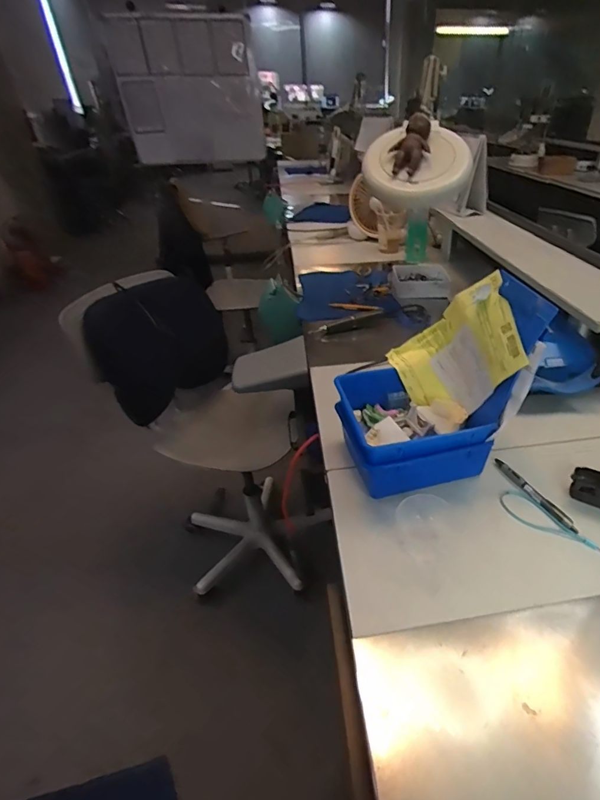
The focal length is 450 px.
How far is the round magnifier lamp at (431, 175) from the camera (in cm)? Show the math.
Edge pixels: (362, 168), (473, 168)
Real span parallel to the image plane ~ 22.5 cm
Span in pixels = 473 - 362 = 111 px
Depth = focal length * real span / span in pixels = 450 * 22.5 / 111 = 91.2 cm
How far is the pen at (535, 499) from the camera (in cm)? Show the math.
Edge pixels: (494, 459), (578, 534)
Real span parallel to the image plane ~ 14.1 cm
Span in pixels = sqrt((578 - 494)**2 + (534 - 459)**2) = 113 px
Depth = focal length * real span / span in pixels = 450 * 14.1 / 113 = 56.2 cm
